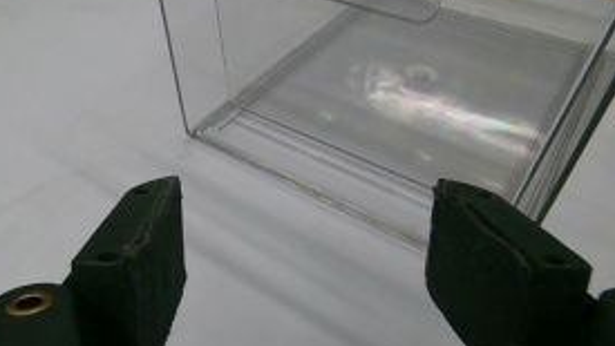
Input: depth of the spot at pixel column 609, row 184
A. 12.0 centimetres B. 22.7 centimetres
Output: B
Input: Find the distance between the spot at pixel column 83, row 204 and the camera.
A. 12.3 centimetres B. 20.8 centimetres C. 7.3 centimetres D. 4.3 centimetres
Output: B
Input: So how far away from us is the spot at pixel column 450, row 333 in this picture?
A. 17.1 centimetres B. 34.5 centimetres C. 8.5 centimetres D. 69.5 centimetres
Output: A
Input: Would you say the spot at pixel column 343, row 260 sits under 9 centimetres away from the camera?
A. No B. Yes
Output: A
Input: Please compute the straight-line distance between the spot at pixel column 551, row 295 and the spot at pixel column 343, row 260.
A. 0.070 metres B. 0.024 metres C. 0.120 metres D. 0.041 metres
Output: C
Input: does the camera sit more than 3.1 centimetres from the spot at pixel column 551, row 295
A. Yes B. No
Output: A
